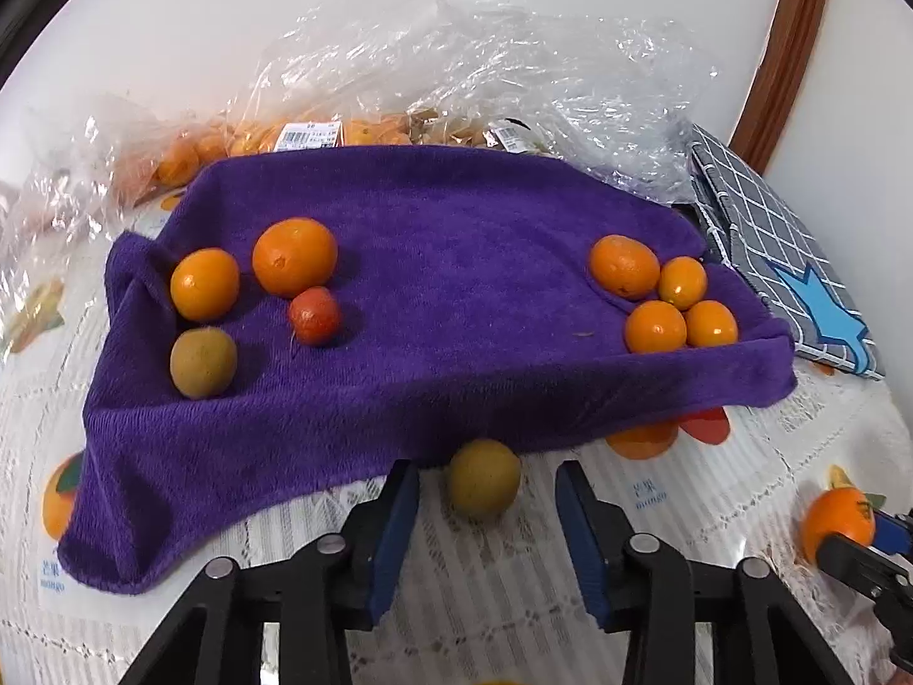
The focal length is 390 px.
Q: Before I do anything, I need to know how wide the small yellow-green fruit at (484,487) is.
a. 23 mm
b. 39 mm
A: a
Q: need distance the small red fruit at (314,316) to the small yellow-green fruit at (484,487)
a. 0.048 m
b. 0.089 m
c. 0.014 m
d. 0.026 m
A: b
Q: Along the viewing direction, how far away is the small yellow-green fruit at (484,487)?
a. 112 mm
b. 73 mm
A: a
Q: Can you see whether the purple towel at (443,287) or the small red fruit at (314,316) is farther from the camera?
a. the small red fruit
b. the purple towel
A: b
